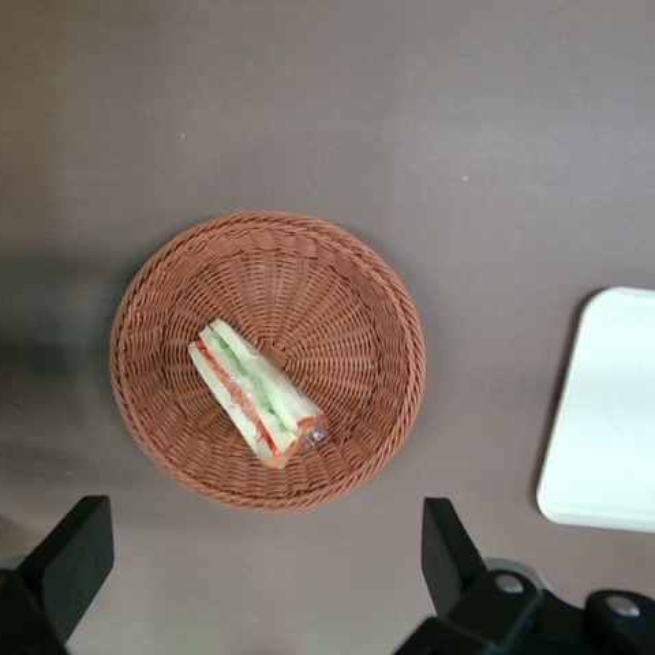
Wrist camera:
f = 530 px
**Up or down in my own frame, to aim at the basket @ (311, 296)?**
up

**Is the tool tip left of the basket @ (311, 296)?**
yes

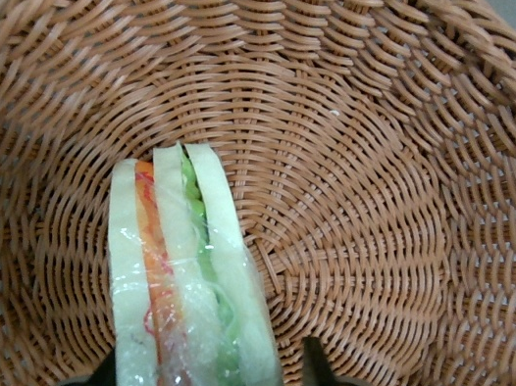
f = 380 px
**Up or down in my own frame, to aim at the basket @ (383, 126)?**
up

**Is the tool tip left of the basket?**
yes

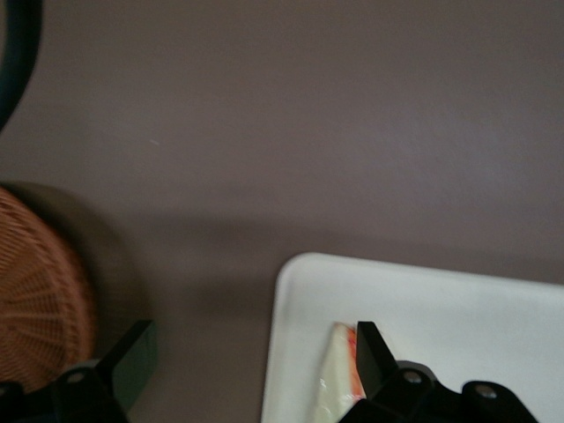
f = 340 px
**Is the tool tip left of the basket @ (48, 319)?**
no

